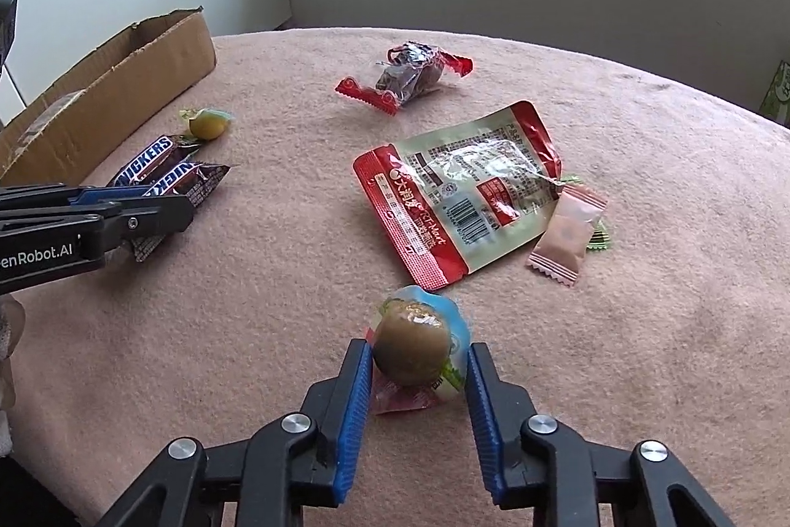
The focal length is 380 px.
Put a dot at the midpoint of the small pink sachet seen at <559, 251> and the brown snack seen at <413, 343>: is the brown snack to the dot's left or right? Answer: left
If a tracker's offset is estimated x minus true x (rightward positive), and it put the estimate on the brown snack when the truth was the small pink sachet seen at <559, 251>, is the offset negative or positive? Answer: negative
Is it false that the red-and-beige pouch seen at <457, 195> is smaller than the brown snack in real life? Answer: yes
If held right in front of the wrist camera, which would block more of the view, the red-and-beige pouch or the small pink sachet seen at <559, 251>? Answer: the red-and-beige pouch
